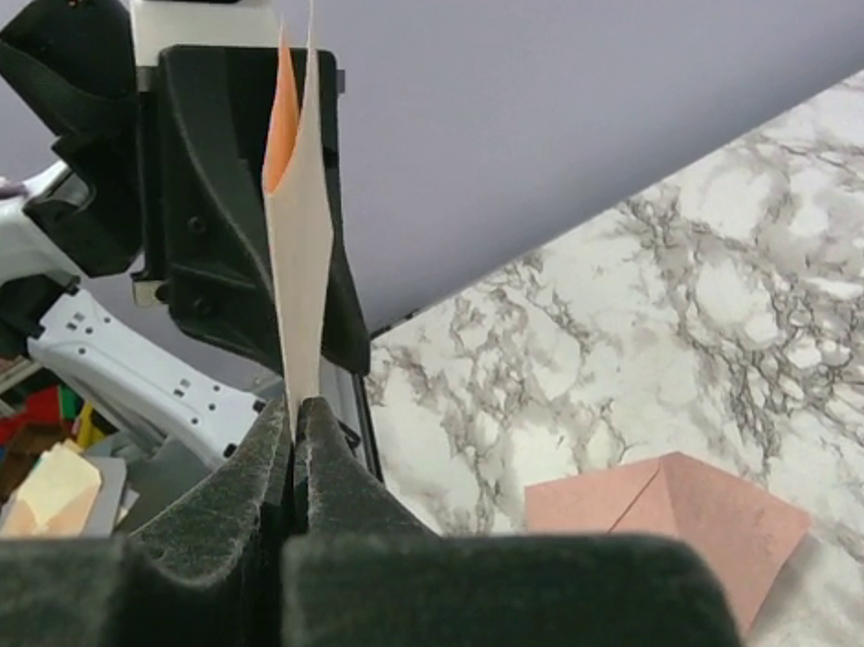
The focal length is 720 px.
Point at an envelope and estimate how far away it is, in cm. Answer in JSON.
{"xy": [675, 495], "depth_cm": 52.0}
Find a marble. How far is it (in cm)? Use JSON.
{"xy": [723, 319], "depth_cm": 60.8}
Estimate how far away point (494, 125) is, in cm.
77.9
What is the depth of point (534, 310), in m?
0.74
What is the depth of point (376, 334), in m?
0.90
